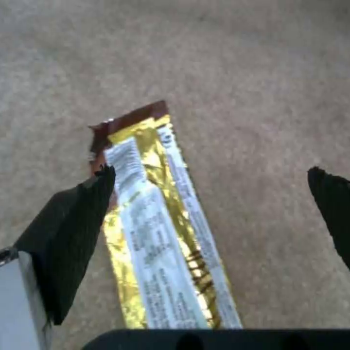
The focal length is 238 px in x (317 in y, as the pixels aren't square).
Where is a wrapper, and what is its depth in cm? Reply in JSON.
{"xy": [164, 218], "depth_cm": 16.3}
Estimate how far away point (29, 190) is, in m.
0.167
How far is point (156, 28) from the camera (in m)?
0.249
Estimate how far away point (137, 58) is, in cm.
22.9
